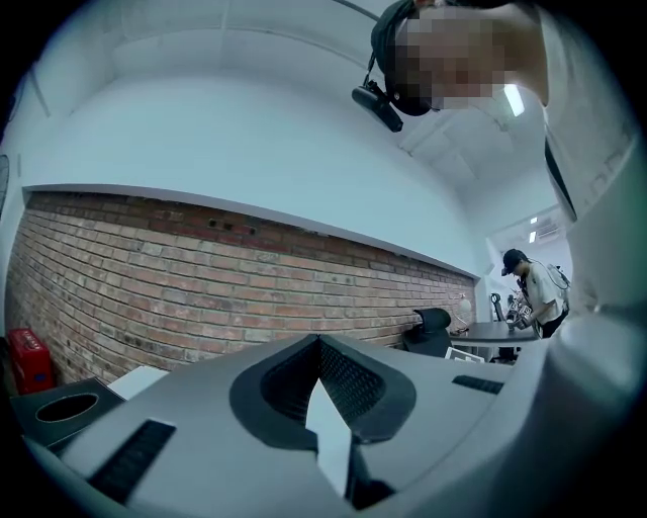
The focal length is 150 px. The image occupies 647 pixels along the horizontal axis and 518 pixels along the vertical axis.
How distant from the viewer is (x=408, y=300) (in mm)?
1075

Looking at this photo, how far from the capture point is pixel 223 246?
645mm

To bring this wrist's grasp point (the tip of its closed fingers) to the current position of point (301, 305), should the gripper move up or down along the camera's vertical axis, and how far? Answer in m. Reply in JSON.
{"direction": "down", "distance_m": 0.173}

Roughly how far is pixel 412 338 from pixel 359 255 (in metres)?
0.643

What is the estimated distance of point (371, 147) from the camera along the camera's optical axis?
1.209m

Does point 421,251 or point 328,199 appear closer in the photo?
point 328,199

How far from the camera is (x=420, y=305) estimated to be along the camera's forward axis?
1.126 m

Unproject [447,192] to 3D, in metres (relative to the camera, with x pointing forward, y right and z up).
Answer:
(1.971, 2.011, 1.083)

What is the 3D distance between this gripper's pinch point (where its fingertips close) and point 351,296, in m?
0.785

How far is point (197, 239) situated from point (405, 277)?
54.18 inches

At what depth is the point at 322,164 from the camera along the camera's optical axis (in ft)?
2.827

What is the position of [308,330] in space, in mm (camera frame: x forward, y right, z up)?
(707, -73, -350)

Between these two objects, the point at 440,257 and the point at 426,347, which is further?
the point at 440,257

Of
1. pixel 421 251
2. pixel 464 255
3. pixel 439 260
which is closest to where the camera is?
pixel 421 251

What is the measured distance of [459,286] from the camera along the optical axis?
161.4cm

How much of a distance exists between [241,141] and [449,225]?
7.351ft

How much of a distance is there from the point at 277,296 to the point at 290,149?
842mm

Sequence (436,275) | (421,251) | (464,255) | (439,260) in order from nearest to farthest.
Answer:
(421,251), (439,260), (436,275), (464,255)

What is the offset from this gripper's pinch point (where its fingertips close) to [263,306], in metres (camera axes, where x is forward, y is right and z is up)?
(0.542, -0.283, -0.161)

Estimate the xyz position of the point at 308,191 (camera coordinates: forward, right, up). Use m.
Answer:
(0.756, -0.078, 0.353)

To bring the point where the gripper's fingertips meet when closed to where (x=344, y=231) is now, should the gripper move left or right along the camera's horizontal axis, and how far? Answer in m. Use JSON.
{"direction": "right", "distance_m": 0.102}

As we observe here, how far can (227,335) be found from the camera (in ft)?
1.819

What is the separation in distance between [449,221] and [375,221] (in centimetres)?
149.2

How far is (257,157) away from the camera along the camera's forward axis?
679 mm

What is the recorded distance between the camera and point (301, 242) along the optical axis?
81.9 centimetres

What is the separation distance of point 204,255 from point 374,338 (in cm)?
103.2

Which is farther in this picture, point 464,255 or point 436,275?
point 464,255
